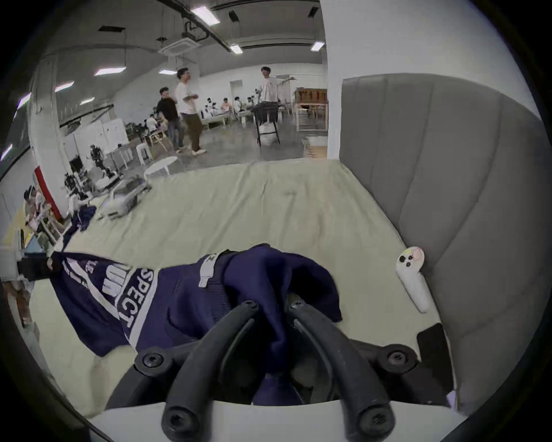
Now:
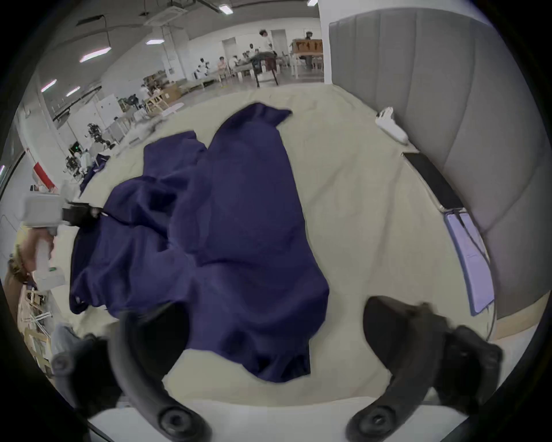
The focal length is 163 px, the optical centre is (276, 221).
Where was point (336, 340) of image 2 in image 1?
out of view
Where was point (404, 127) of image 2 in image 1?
[429, 274]
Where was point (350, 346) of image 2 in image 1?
out of view
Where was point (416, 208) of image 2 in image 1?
out of view
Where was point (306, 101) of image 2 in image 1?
[311, 212]
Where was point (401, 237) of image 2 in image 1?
out of view
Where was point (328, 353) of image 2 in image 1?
out of view
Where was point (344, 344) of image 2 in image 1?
out of view
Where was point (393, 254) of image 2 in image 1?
out of view
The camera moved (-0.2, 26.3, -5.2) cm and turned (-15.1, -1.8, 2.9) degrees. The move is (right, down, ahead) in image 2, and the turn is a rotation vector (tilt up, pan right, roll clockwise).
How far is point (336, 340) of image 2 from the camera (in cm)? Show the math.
Match in image 1: out of view, so can't triangulate
Depth by eye ≈ 11.7 cm
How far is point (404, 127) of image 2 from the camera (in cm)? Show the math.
Match in image 1: (429, 274)
Lens distortion: too large to triangulate
Depth by eye ≈ 27.8 cm
